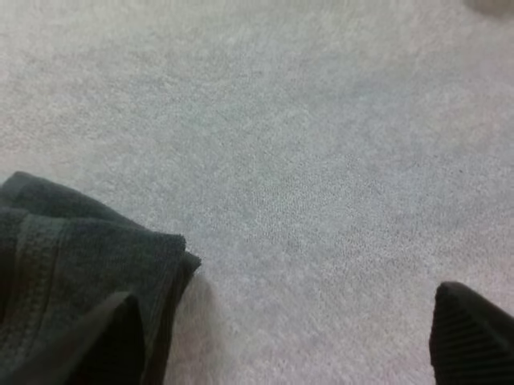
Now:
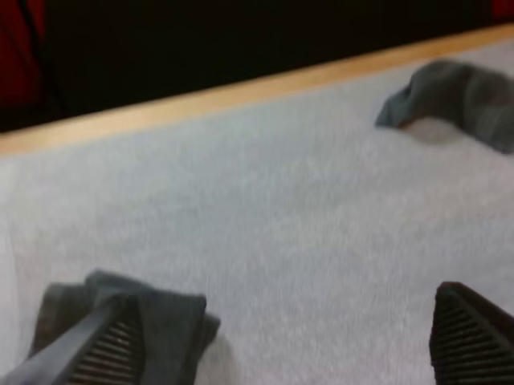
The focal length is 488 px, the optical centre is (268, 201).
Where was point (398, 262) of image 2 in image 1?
[429, 188]
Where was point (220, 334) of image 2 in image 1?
[198, 273]
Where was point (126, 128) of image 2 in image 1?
out of view
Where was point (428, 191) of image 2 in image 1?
[477, 86]
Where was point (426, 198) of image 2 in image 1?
[473, 96]
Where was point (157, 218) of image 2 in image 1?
[103, 85]
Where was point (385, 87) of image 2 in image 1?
out of view
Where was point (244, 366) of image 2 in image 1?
[229, 319]
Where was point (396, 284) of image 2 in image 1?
[424, 218]
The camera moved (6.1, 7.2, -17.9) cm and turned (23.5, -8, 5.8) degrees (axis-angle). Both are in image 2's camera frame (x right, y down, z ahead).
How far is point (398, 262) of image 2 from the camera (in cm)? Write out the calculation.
Match in image 1: (429, 188)
Lens distortion: small
Corrected for the turn = (429, 188) rotated by (-23.5, 8, -5.8) degrees = (533, 380)
Disparity in x = 533 - 398 = 135 px
Pixels from centre = 533 - 268 = 265 px
Depth = (focal length × move right - pixels from centre × move ahead) / disparity = (488 × 6.1 - 265 × (-17.9)) / 135 = (2976.8 - (-4743.5)) / 135 = 7720.3 / 135 = 57.2 cm
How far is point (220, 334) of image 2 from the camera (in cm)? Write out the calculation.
Match in image 1: (198, 273)
Lens distortion: small
Corrected for the turn = (198, 273) rotated by (-23.5, 8, -5.8) degrees = (282, 507)
Disparity in y = 507 - 334 = 173 px
Pixels from centre = 507 - 201 = 306 px
Depth = (focal length × move down - pixels from centre × move ahead) / disparity = (488 × 7.2 - 306 × (-17.9)) / 173 = (3513.6 - (-5477.4)) / 173 = 8991 / 173 = 52.0 cm
